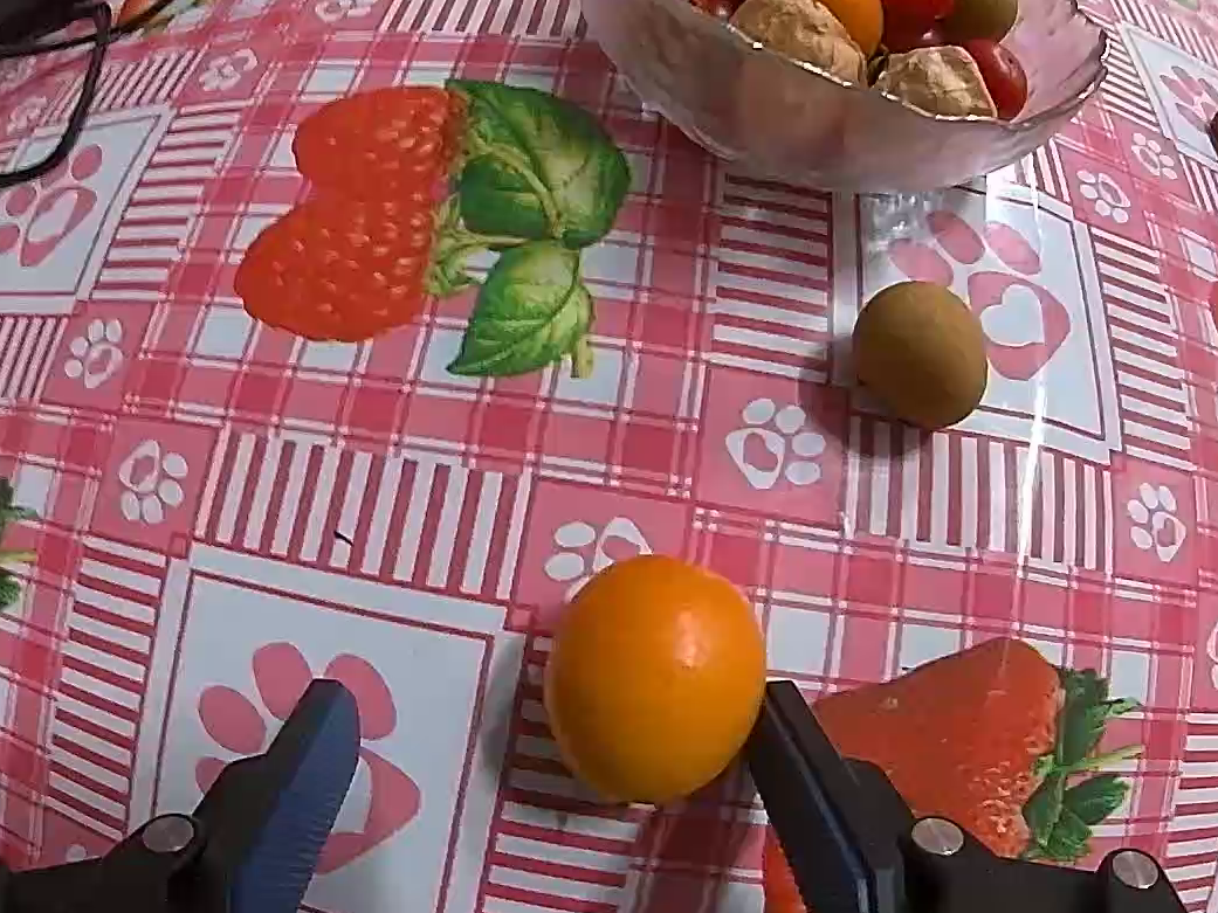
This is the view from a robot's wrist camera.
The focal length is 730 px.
Input: Is the brown round fruit at x=920, y=354 closer to the image's right edge than to its left edge?
1) yes 2) no
Output: 1
Input: If a vertical line swept across the image from left to right, which would it hit last: the orange fruit at x=652, y=673 or the brown round fruit at x=920, y=354?
1) the orange fruit 2) the brown round fruit
Output: 2
